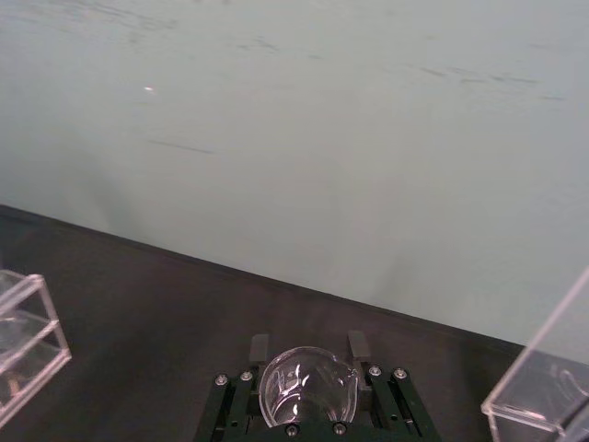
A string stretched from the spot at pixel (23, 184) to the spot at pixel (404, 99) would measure 33.3 inches.
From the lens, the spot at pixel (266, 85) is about 21.1 inches away.
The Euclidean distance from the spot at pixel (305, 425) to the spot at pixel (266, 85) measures 20.0 inches.
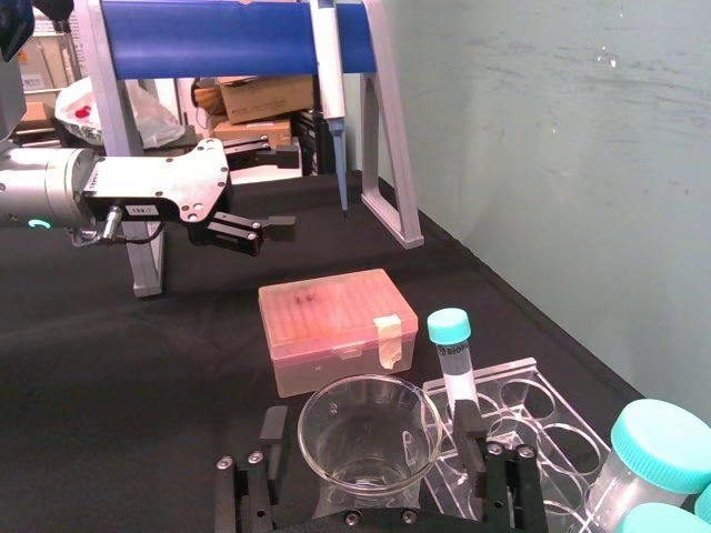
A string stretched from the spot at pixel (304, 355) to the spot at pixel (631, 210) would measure 21.7 inches.
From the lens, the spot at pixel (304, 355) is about 12.9 inches away.
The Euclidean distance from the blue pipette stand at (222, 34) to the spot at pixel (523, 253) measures 26.6 inches.
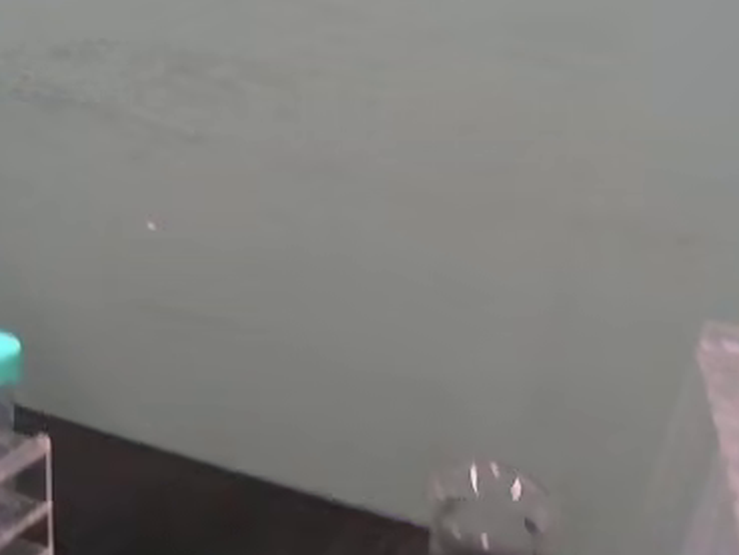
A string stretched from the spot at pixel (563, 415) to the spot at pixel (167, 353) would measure 16.5 inches.
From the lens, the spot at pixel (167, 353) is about 33.4 inches away.
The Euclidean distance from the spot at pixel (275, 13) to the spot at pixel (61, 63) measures 9.1 inches.
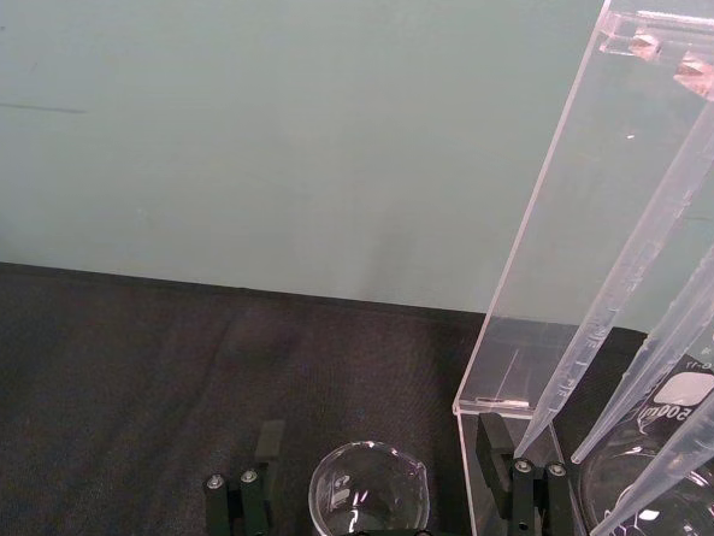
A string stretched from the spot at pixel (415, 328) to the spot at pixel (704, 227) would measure 19.7 inches.
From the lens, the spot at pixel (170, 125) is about 20.7 inches away.
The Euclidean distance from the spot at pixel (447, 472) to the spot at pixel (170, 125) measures 18.4 inches.
